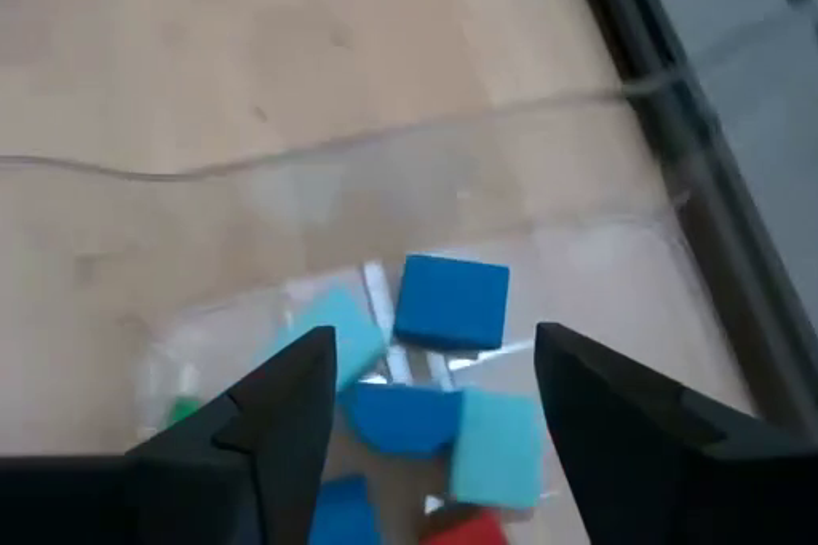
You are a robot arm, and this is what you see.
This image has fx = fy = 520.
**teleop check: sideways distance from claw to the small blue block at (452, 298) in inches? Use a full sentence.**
The arm's lateral step to align the jaws with the small blue block at (452, 298) is 0.5in to the right.

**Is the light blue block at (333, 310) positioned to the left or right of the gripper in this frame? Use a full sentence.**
The light blue block at (333, 310) is positioned to the gripper's left.

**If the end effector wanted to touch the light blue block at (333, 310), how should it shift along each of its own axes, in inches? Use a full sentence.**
In the end effector's own frame, reaching the light blue block at (333, 310) takes a move of 1.1in to the left, 1.0in down and 2.8in forward.

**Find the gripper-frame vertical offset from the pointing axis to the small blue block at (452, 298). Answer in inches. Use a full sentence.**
For the arm to point straight at the small blue block at (452, 298), its up/down shift in the gripper's frame is 0.8in down.

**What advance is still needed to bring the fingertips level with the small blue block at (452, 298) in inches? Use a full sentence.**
The approach-axis offset between the TCP and the small blue block at (452, 298) is 2.8in.

